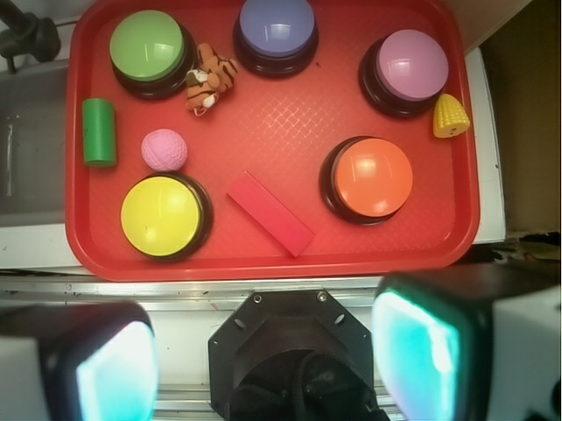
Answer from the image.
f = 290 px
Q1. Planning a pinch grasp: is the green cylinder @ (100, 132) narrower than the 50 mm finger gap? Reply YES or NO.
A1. YES.

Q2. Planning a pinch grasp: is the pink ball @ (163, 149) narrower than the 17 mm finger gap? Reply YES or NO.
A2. NO.

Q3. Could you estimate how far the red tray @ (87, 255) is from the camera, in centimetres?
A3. ~28.0 cm.

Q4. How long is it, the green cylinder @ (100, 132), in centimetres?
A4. ~6.5 cm.

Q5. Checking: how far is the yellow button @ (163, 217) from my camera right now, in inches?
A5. ~10.0 in.

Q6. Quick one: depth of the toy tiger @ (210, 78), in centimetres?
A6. ~26.2 cm.

